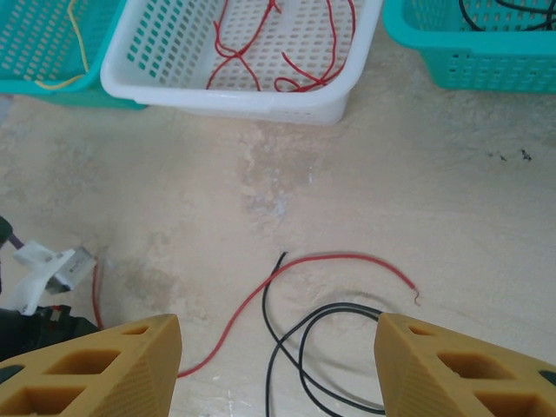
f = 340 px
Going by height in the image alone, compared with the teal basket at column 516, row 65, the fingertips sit lower.
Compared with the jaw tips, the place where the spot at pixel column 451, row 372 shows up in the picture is lower.
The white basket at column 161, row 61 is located 37.5 cm from the end effector's fingertips.
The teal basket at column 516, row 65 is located 26.2 cm from the end effector's fingertips.
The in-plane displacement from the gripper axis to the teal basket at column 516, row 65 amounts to 16.8 cm to the right and 5.3 cm up.
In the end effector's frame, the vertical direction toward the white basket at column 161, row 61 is up.
